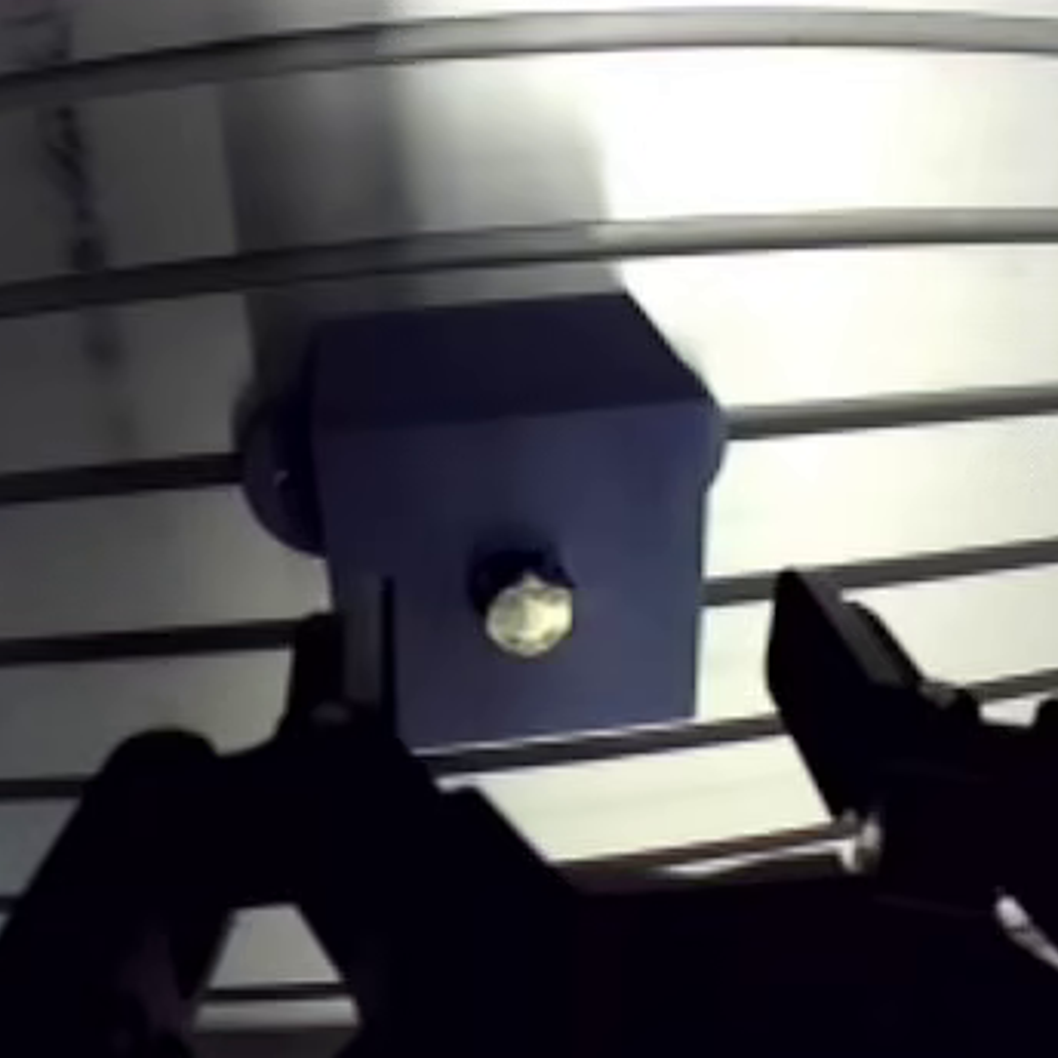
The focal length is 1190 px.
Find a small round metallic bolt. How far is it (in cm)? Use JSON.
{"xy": [527, 619], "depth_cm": 22.4}
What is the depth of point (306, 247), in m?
0.274
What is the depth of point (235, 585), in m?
0.309
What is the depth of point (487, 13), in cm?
24.6
